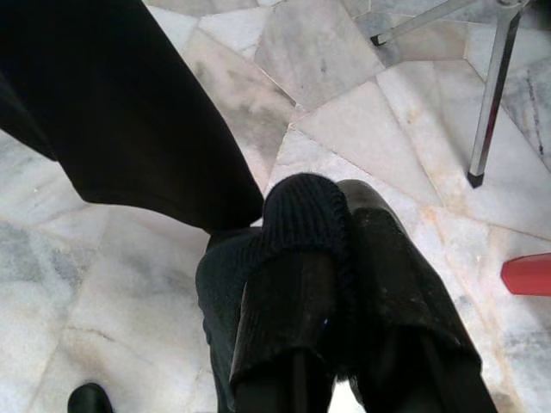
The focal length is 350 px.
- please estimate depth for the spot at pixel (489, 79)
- I'd say 59.9 centimetres.
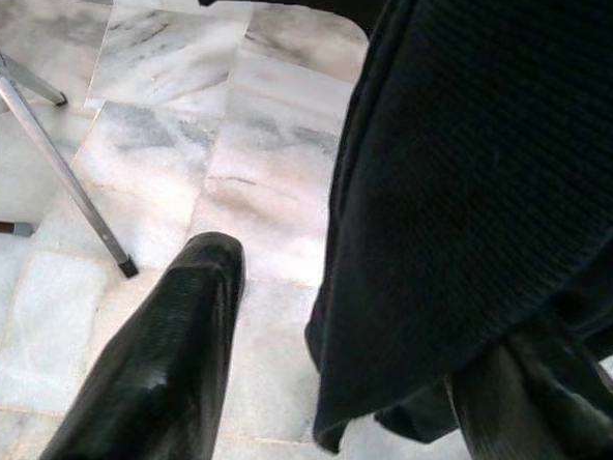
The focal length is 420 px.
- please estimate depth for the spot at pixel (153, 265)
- I'd say 75.4 centimetres.
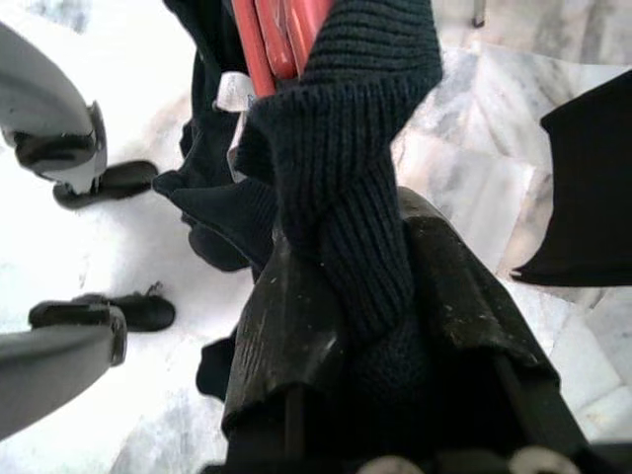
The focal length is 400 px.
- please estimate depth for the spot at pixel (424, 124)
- I'd say 97.8 centimetres.
